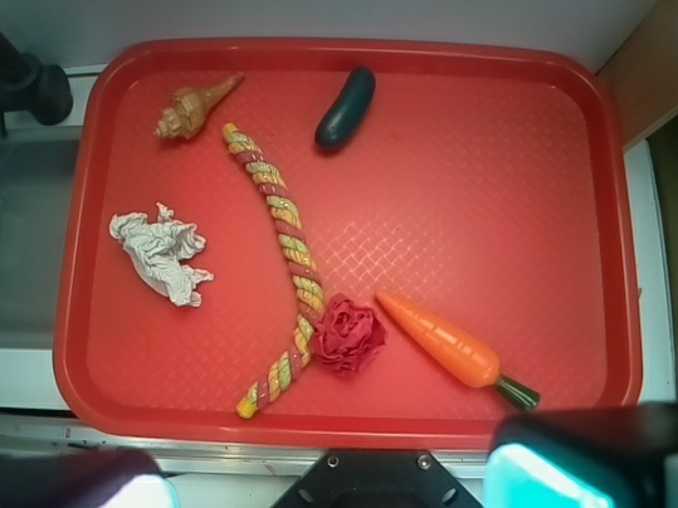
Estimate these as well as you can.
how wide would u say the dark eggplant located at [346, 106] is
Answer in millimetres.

23 mm

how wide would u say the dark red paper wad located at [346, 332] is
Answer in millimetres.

39 mm

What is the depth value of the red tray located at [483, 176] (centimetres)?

29.8 cm

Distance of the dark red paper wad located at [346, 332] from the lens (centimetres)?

24.2 cm

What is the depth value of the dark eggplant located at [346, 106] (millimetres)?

283 mm

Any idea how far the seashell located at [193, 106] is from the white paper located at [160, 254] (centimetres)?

11.1 cm

